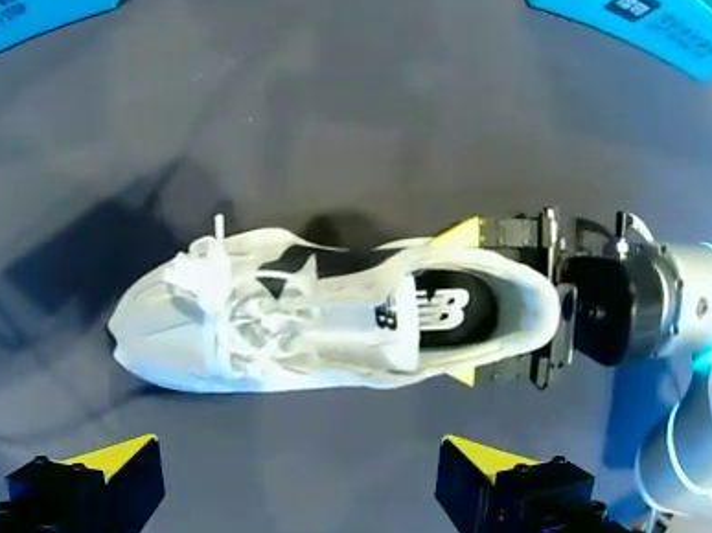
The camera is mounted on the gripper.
<question>In this picture, how far from the camera is the sneaker located at 306,313?</question>
<answer>around 8.0 inches</answer>
<question>camera to pixel 135,10 distance pls</question>
<answer>around 10.3 inches</answer>
<question>Along the viewing direction, how far away is pixel 201,17?</question>
<answer>around 10.7 inches</answer>
